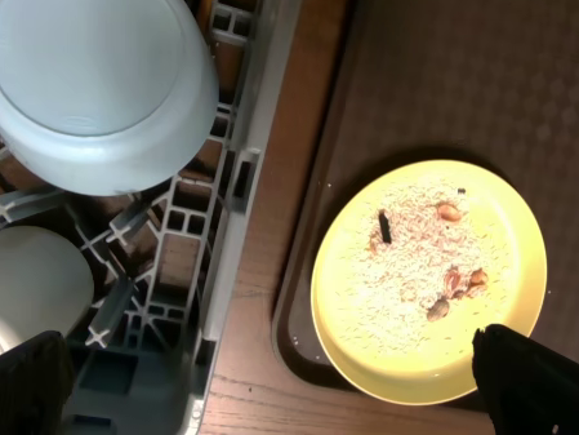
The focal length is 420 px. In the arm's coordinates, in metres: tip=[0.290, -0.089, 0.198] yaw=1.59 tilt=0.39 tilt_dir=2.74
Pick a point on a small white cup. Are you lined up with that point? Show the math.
Small white cup: pixel (14, 293)
Where the gripper would land: (227, 250)
Error right in the image ≈ -0.102 m
Error up in the image ≈ -0.022 m
Image right, in the arm's axes = (cos(yaw), sin(yaw)) = (cos(1.59), sin(1.59)) = (-0.019, 1.000)
Image up, in the arm's axes = (-sin(yaw), cos(yaw)) = (-1.000, -0.019)
Move = error right × image right + error up × image up = -0.102 × (-0.019, 1.000) + (-0.022) × (-1.000, -0.019) = (0.024, -0.102) m
Goal = tip + move = (0.290, -0.089) + (0.024, -0.102) = (0.314, -0.191) m
Length of the move = √(0.024² + (-0.102)²) = 0.105 m
Lined up (within 0.02 m)? 0.105 ≥ 0.02, so no
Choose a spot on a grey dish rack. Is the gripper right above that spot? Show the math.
Grey dish rack: pixel (157, 236)
Where the gripper would land: (227, 250)
Error right in the image ≈ -0.040 m
Error up in the image ≈ -0.008 m, after correcting for the viewing angle (in raw pixels, the point is above the landing spot)
Image right, in the arm's axes = (cos(yaw), sin(yaw)) = (cos(1.59), sin(1.59)) = (-0.019, 1.000)
Image up, in the arm's axes = (-sin(yaw), cos(yaw)) = (-1.000, -0.019)
Move = error right × image right + error up × image up = -0.040 × (-0.019, 1.000) + (-0.008) × (-1.000, -0.019) = (0.009, -0.040) m
Goal = tip + move = (0.290, -0.089) + (0.009, -0.040) = (0.299, -0.129) m
Length of the move = √(0.009² + (-0.040)²) = 0.041 m
Lined up (within 0.02 m)? 0.041 ≥ 0.02, so no
